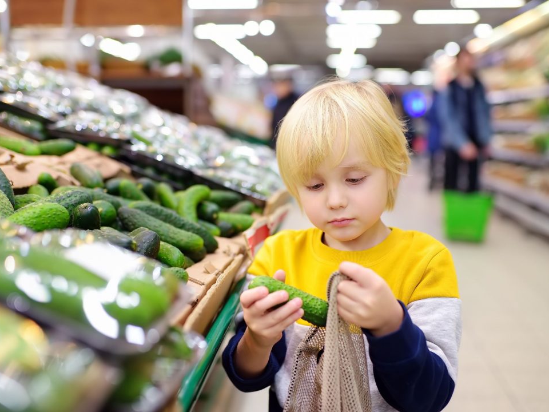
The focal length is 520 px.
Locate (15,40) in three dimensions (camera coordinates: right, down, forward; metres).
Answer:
(-2.97, -1.90, 5.83)

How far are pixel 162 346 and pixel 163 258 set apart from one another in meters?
0.73

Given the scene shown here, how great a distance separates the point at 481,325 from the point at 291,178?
102 inches

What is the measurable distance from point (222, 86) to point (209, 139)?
572cm

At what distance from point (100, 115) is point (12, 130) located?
1.79 feet

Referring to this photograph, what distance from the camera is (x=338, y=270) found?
0.88 metres

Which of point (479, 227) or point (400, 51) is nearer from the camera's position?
point (479, 227)

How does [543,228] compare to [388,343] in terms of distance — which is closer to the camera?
[388,343]

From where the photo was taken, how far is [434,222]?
6852mm

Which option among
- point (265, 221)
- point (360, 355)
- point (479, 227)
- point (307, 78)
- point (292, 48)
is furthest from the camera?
point (307, 78)

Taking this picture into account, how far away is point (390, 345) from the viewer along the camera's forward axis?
0.87 meters

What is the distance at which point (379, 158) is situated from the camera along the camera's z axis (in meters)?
1.05

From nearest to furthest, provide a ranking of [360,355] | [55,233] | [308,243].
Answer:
1. [55,233]
2. [360,355]
3. [308,243]

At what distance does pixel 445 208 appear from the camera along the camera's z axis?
5.61 m

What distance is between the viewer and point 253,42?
16798 millimetres

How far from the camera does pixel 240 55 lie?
1939cm

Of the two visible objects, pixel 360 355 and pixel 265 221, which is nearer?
pixel 360 355

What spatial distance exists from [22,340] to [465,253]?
16.4 feet

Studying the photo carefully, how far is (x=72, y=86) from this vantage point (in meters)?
3.33

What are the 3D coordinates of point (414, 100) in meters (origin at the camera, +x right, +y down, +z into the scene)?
(7.05, -5.30, 26.28)

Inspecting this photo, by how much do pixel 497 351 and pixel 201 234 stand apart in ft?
6.62

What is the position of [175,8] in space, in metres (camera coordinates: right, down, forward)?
(-1.04, -2.08, 5.41)

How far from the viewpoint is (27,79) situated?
9.22 ft
